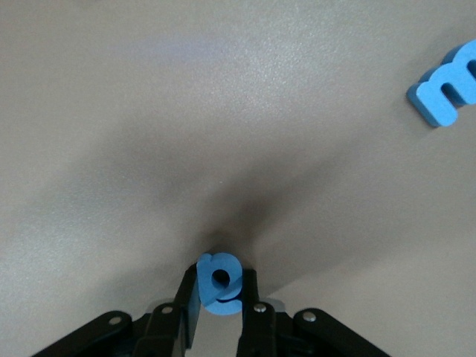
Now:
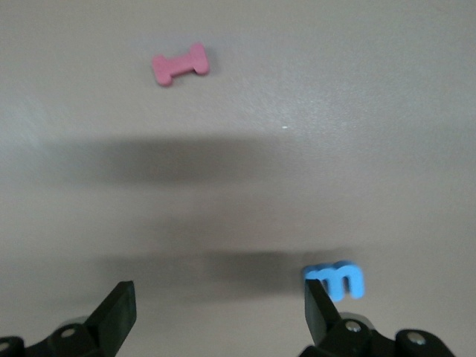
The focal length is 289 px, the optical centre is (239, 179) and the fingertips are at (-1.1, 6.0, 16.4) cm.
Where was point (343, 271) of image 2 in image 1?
[464, 56]
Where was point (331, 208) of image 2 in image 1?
out of view
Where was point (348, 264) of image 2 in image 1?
[465, 44]
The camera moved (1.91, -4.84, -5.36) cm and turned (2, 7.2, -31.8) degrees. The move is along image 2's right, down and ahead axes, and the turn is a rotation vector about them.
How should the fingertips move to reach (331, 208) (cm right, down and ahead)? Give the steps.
In image 1: out of view, so can't triangulate
Estimated depth: about 18.7 cm
Right of the camera = (x - centre x) * depth / focal length = (331 - 239) * 18.7 / 289 = 6.0 cm
Down from the camera = (y - centre y) * depth / focal length = (208 - 179) * 18.7 / 289 = 1.9 cm
From the fingertips = (right, down, depth) - fingertips = (6.0, 1.9, 18.7) - (-1.1, 6.0, 16.4) = (7.1, -4.1, 2.3) cm
Would the fingertips close on that exact spot? no
